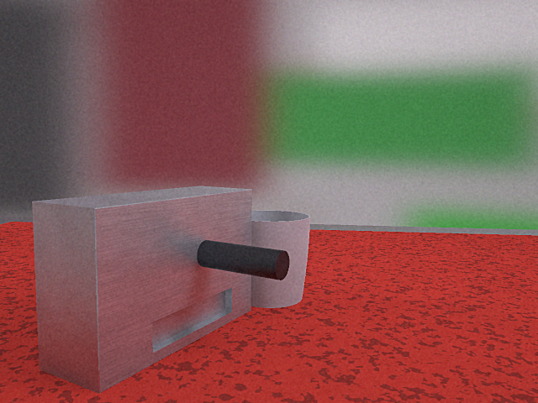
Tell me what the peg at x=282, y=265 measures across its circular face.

0.8in

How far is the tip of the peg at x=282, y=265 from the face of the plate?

2.6in

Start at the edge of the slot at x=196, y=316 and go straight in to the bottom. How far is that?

0.3in

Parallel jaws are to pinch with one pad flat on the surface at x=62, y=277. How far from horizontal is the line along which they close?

0 deg

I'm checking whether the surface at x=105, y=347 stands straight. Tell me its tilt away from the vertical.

0 deg

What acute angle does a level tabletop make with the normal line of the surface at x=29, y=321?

90 deg

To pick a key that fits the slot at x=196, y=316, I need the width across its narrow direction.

0.8in

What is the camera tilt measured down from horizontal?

6 deg

